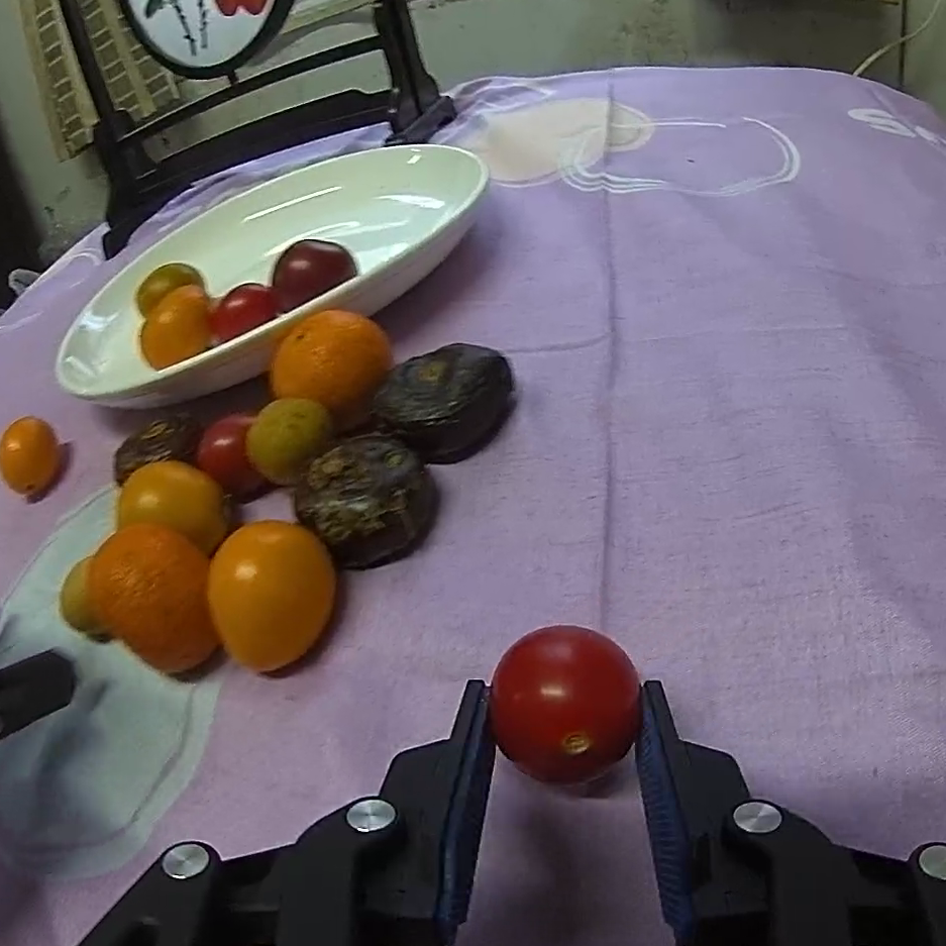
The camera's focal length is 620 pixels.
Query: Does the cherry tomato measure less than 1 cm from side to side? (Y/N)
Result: N
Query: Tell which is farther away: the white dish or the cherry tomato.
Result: The white dish
